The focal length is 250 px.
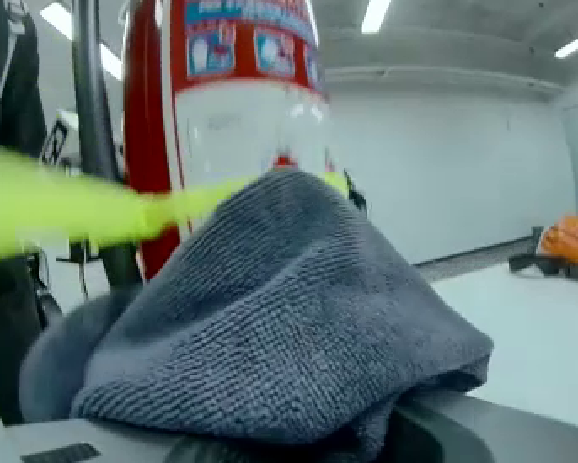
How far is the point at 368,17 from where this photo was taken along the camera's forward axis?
2076 millimetres

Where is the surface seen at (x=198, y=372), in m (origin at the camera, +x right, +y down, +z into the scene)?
(-0.027, 0.040, 0.067)

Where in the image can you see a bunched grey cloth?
[278,312]

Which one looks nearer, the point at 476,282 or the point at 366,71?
the point at 476,282

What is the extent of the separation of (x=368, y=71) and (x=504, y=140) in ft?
8.40

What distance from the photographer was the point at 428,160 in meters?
3.40

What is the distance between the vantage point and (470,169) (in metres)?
3.33

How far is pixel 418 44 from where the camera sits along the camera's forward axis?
9.588ft

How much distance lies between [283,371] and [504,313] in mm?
373

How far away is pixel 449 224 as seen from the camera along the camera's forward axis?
3.44 metres

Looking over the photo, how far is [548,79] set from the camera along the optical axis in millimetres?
2650

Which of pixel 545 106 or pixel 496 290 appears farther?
pixel 545 106

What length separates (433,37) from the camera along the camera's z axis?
9.434 ft

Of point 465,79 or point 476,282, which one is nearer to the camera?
point 476,282

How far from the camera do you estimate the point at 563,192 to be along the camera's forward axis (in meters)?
3.05

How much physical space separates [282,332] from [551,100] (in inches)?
242.48

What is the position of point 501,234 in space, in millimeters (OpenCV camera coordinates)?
(3485, 8, 3330)

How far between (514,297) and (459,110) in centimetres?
427.7
